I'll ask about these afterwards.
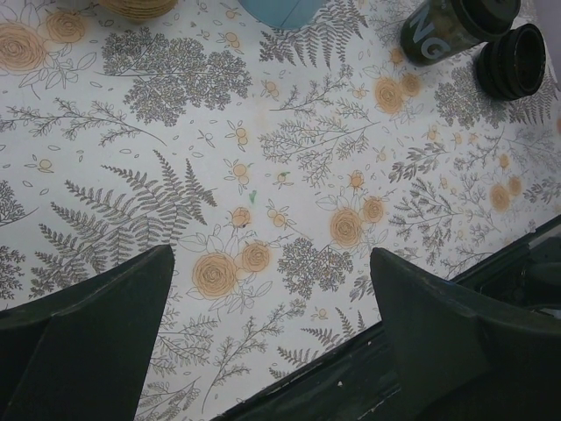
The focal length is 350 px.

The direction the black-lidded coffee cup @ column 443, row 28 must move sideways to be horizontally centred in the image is left.
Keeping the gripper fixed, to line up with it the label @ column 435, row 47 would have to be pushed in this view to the left.
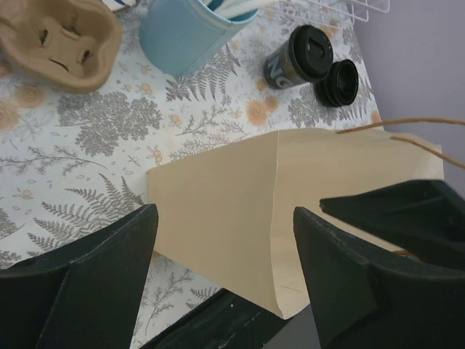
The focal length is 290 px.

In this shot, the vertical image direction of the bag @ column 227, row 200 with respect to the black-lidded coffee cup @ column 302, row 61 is down.
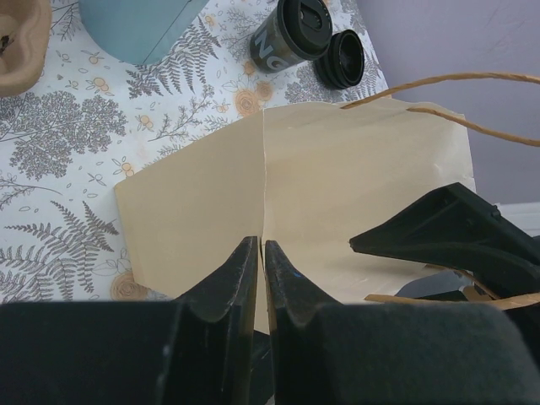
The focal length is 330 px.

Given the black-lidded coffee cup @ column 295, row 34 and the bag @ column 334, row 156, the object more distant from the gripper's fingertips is the black-lidded coffee cup.
